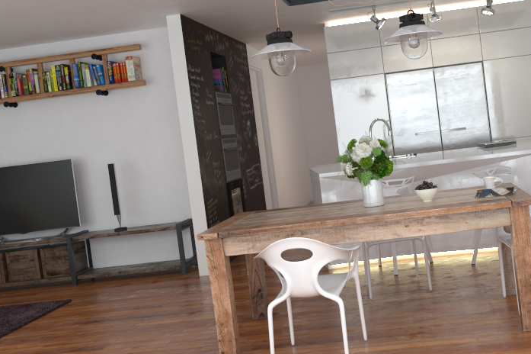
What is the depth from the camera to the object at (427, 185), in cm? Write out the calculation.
Edge pixels: (414, 188), (436, 185)
Actual size across the line of sight: about 13.6 cm
Size in pixels = sqrt((436 - 414)^2 + (188 - 185)^2) = 22 px
Focal length: about 680 px
Distance = focal length * actual size / size in pixels = 680 * 13.6 / 22 = 420.4 cm
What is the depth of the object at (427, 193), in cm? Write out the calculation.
Edge pixels: (415, 192), (437, 189)
Actual size across the line of sight: about 13.9 cm
Size in pixels = sqrt((437 - 415)^2 + (192 - 189)^2) = 22 px
Distance = focal length * actual size / size in pixels = 680 * 13.9 / 22 = 429.6 cm
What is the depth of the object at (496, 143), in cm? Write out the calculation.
Edge pixels: (477, 146), (516, 141)
Actual size across the line of sight: about 37.9 cm
Size in pixels = sqrt((516 - 477)^2 + (146 - 141)^2) = 39 px
Distance = focal length * actual size / size in pixels = 680 * 37.9 / 39 = 660.8 cm
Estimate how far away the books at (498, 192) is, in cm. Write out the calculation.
Edge pixels: (475, 194), (516, 190)
Actual size across the line of sight: about 24.4 cm
Size in pixels = sqrt((516 - 475)^2 + (194 - 190)^2) = 41 px
Distance = focal length * actual size / size in pixels = 680 * 24.4 / 41 = 404.7 cm
